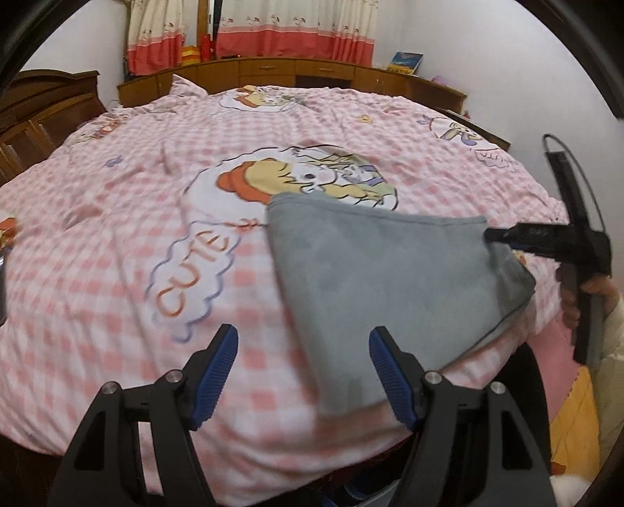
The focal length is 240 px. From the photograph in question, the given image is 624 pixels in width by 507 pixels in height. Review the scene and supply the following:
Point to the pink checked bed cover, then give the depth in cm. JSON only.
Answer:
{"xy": [116, 234], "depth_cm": 22.5}

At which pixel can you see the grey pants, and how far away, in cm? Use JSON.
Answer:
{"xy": [389, 280], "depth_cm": 20.6}

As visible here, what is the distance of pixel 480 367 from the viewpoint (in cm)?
18.3

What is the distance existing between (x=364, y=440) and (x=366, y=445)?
0.44 inches

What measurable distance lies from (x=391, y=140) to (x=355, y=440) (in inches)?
22.87

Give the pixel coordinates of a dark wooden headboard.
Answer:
[38,101]

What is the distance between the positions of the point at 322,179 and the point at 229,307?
0.230 m

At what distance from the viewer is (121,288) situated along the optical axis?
7.09 inches

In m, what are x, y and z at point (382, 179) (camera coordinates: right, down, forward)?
(0.142, -0.154, 0.385)

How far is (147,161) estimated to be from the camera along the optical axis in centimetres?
37.9

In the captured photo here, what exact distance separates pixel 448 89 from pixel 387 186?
217.0cm

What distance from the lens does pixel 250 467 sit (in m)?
0.126

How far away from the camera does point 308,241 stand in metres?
0.201

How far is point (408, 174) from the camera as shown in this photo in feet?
1.283

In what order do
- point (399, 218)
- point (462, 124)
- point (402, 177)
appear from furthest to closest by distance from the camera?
1. point (462, 124)
2. point (402, 177)
3. point (399, 218)

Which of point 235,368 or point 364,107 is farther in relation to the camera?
point 364,107

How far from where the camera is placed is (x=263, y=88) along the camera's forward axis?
1.018m

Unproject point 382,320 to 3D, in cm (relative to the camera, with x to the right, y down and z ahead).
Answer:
(6.4, 4.3, 18.1)

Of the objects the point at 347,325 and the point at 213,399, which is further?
the point at 347,325

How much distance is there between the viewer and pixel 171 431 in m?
0.048
